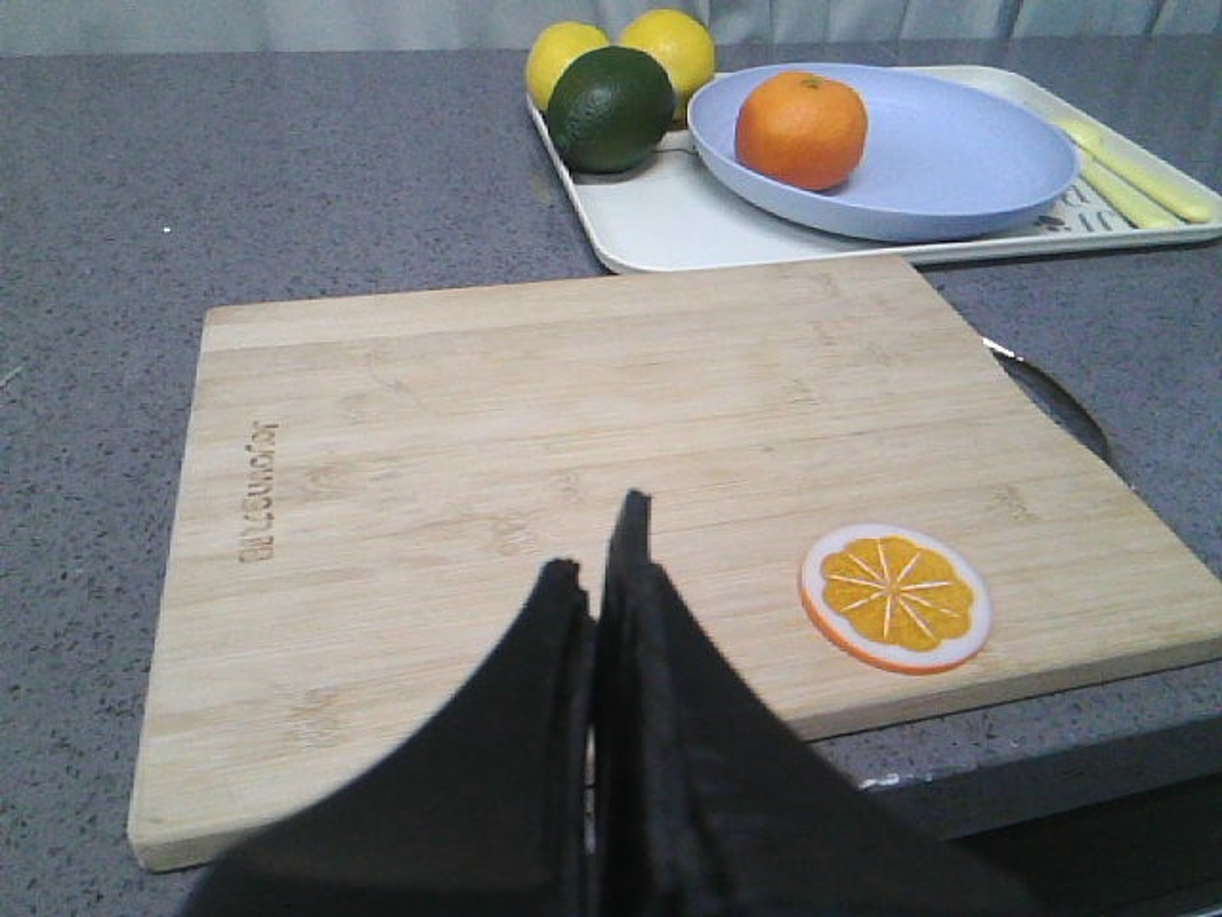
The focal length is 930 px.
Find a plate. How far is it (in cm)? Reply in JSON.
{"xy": [961, 163], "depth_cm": 60.5}
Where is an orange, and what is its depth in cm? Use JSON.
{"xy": [804, 123], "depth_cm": 50.4}
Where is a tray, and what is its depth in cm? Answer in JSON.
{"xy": [638, 214], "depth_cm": 52.6}
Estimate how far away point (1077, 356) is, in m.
0.436
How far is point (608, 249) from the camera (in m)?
0.467
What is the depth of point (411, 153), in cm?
57.9
